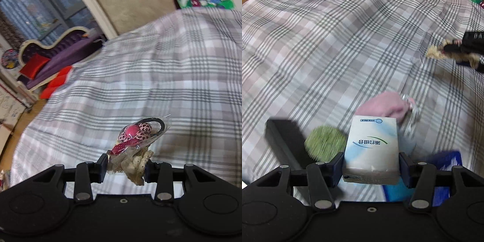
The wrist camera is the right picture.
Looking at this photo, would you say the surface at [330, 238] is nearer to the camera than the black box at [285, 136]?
Yes.
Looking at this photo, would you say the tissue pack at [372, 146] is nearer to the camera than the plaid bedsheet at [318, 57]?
Yes.
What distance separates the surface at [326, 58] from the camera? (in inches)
The surface at [326, 58] sits about 14 inches away.
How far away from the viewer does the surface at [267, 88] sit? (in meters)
0.31 meters from the camera.
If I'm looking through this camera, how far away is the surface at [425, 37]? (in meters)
Roughly 0.43 meters from the viewpoint.
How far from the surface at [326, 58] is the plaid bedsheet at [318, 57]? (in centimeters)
That's roughly 2 centimeters.
